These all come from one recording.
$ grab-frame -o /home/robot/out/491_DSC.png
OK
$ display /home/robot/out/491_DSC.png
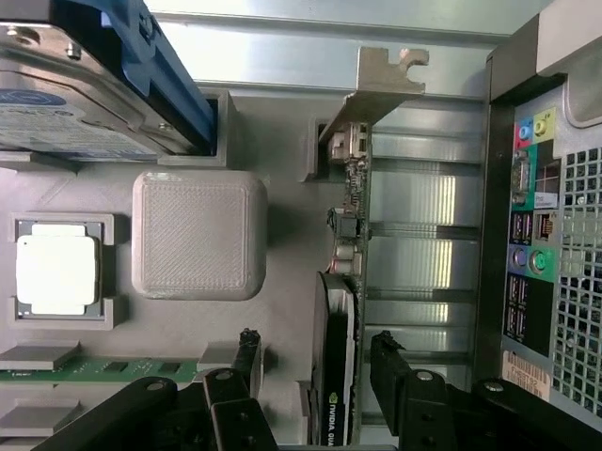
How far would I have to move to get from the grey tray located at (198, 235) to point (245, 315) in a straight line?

About 15.0 cm, straight-line.

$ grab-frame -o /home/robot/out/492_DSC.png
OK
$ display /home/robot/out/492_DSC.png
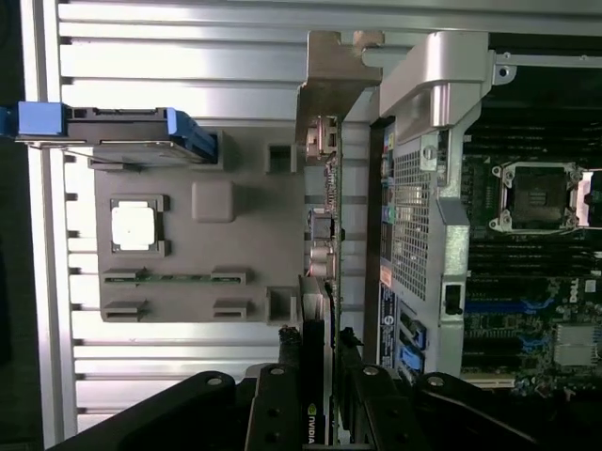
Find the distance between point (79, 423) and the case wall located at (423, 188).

Best guess: 44.4 cm.

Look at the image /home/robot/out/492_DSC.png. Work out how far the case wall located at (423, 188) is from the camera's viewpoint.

27.2 cm, roughly.

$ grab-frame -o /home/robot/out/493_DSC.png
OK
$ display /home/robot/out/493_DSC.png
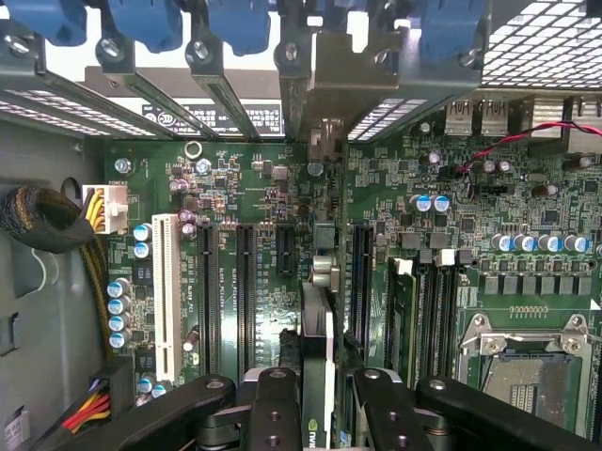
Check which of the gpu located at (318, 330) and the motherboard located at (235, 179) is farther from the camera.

Farther: the motherboard

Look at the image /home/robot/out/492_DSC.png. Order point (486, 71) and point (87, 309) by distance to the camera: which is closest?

The closer one is point (486, 71).

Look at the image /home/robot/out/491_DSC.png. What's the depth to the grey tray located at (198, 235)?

Estimated at 7.9 cm.

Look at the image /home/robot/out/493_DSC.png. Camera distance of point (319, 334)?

12.8 cm, roughly.

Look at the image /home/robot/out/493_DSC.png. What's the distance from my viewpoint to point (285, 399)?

The depth is 9.2 cm.

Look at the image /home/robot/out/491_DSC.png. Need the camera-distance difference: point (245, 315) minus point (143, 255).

By about 14.1 cm.

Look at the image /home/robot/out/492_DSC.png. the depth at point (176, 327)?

Point (176, 327) sits about 40.4 cm away.

